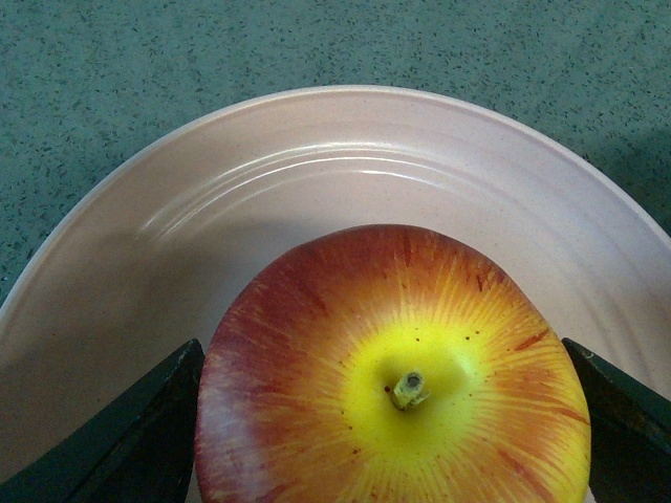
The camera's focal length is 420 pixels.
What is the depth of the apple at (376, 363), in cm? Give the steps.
Physical size ≈ 6.5 cm
Edges: (204, 363), (570, 363)
Size in the image = 570 - 204 = 366 px
Depth = focal length * physical size / size in the image = 420 * 6.5 / 366 = 7.5 cm
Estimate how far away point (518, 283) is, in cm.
14.3
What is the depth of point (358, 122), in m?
0.15
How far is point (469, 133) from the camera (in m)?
0.15
